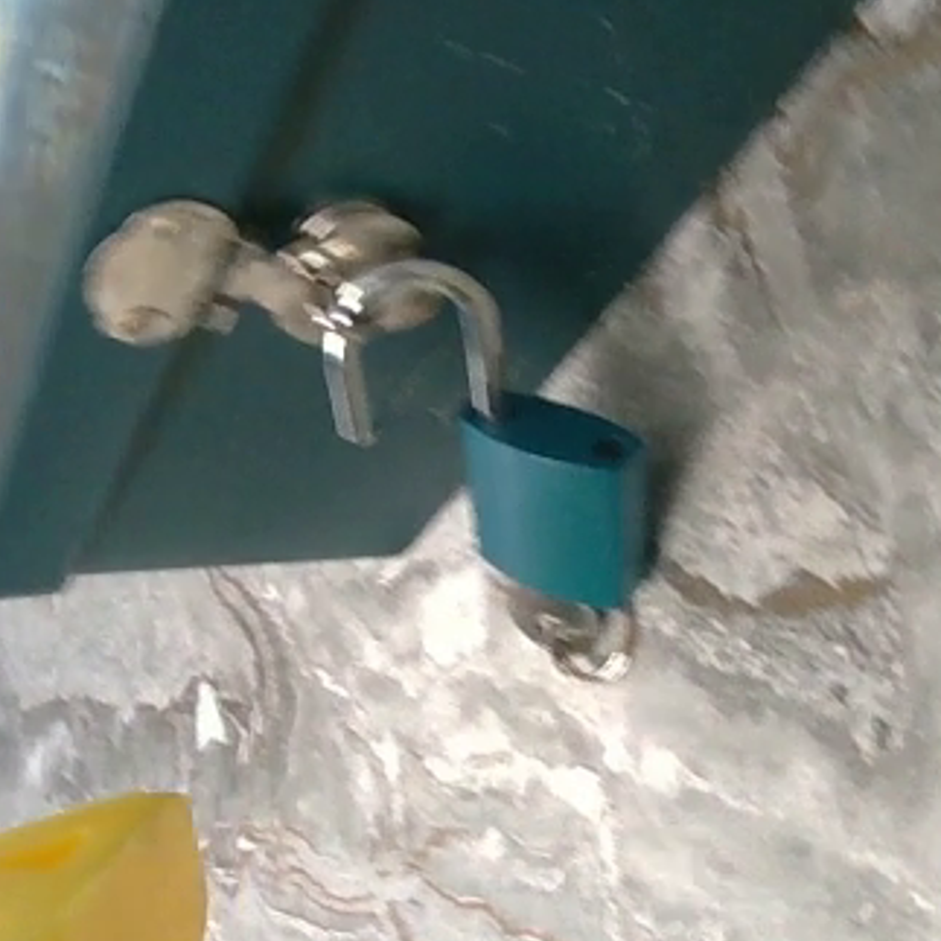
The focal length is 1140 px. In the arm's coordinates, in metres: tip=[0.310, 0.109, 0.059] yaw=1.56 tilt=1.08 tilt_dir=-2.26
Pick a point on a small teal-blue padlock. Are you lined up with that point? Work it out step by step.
Small teal-blue padlock: at (554, 473)
Spot straight below the gripper: (925, 779)
Offset right in the image ≈ -0.036 m
Offset up in the image ≈ 0.034 m
Image right, in the arm's axes = (cos(yaw), sin(yaw)) = (cos(1.56), sin(1.56)) = (0.011, 1.000)
Image up, in the arm's axes = (-sin(yaw), cos(yaw)) = (-1.000, 0.011)
Move = offset right * image right + offset up * image up = -0.036 * (0.011, 1.000) + 0.034 * (-1.000, 0.011) = (-0.034, -0.036) m
Target = tip + move = (0.310, 0.109) + (-0.034, -0.036) = (0.276, 0.073) m
Length of the move = sqrt((-0.034)^2 + (-0.036)^2) = 0.050 m
Lined up (within 0.02 m)? 0.050 >= 0.02, so no
